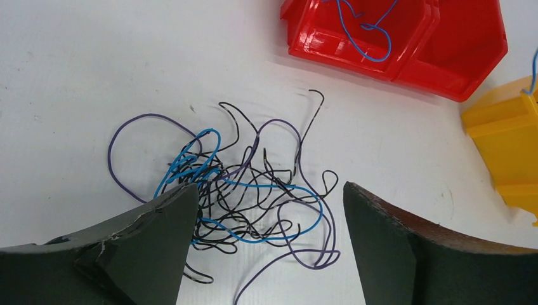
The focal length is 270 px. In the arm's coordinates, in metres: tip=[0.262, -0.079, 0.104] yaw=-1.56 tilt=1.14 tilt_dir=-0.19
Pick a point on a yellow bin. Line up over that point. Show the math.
Yellow bin: pixel (499, 119)
Where the gripper would land: (225, 198)
Gap right in the image ~ 0.325 m
Gap up in the image ~ 0.103 m
Image right, in the arm's axes = (cos(yaw), sin(yaw)) = (cos(-1.56), sin(-1.56)) = (0.011, -1.000)
Image up, in the arm's axes = (-sin(yaw), cos(yaw)) = (1.000, 0.011)
Move = gap right * image right + gap up * image up = 0.325 * (0.011, -1.000) + 0.103 * (1.000, 0.011) = (0.107, -0.324) m
New position = tip + move = (0.262, -0.079) + (0.107, -0.324) = (0.369, -0.403) m
Distance to move = sqrt(0.107**2 + (-0.324)**2) = 0.341 m
Already lined up (within 0.02 m)? 0.341 >= 0.02, so no
